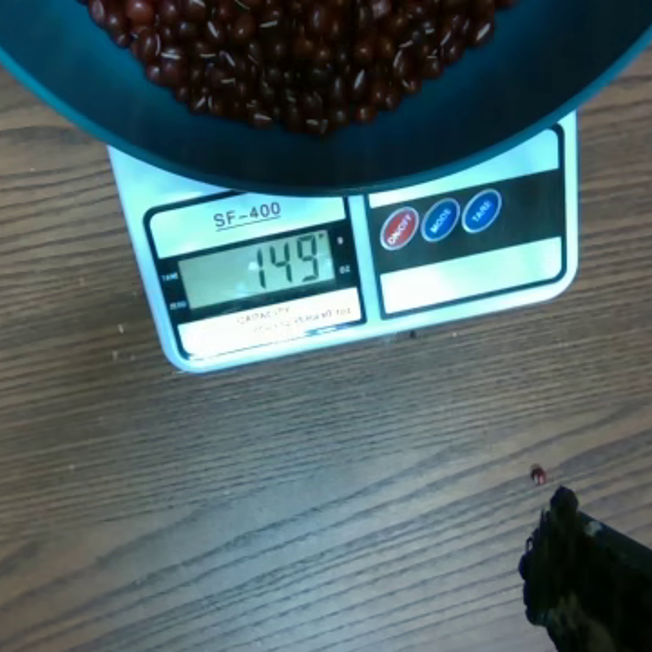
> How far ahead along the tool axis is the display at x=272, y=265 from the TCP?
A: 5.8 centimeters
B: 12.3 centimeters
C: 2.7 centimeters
B
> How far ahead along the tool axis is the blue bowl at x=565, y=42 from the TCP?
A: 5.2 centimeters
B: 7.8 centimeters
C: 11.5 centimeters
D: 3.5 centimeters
B
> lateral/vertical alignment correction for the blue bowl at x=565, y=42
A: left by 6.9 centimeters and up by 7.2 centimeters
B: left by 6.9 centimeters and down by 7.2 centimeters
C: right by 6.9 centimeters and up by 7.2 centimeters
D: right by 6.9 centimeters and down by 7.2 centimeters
C
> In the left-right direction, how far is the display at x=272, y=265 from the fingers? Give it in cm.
Right by 0.3 centimeters
